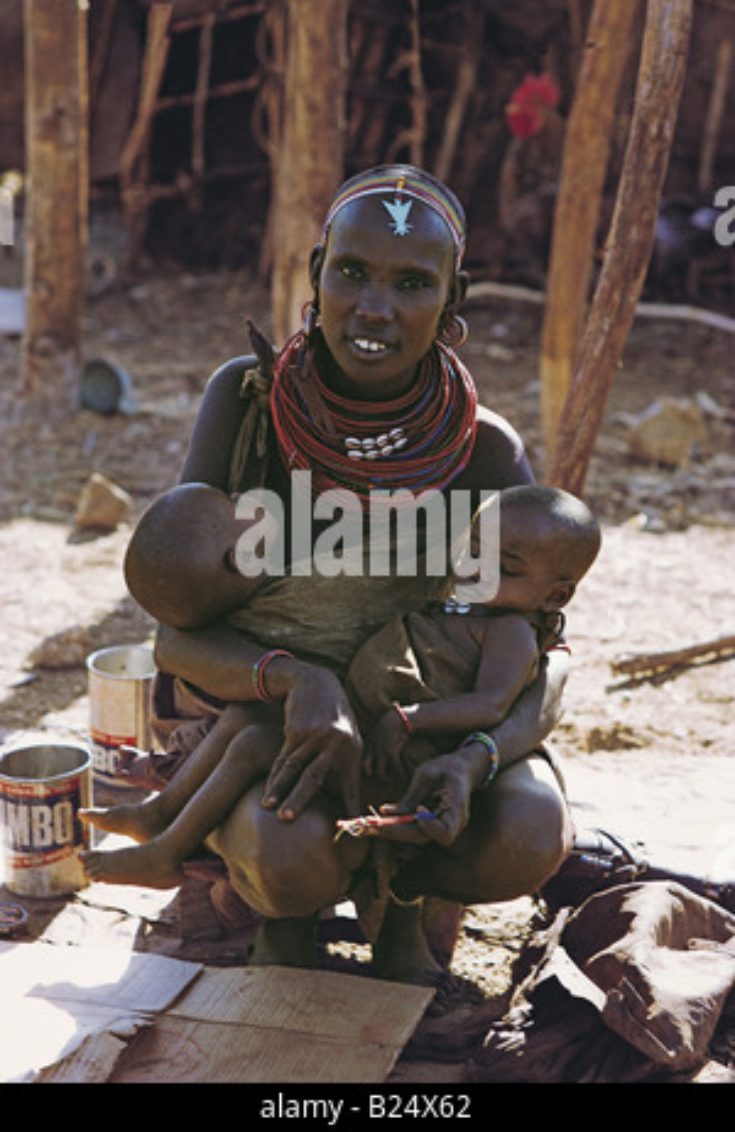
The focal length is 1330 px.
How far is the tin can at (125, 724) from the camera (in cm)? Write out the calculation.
Edge pixels: (120, 645), (125, 788)
Physical size ≈ 36.7 cm
Size in the image = √((125 − 120)² + (788 − 645)²) = 143 px
Distance from the camera = focal length × physical size ÷ size in the image = 1330 × 36.7 ÷ 143 = 341.3 cm
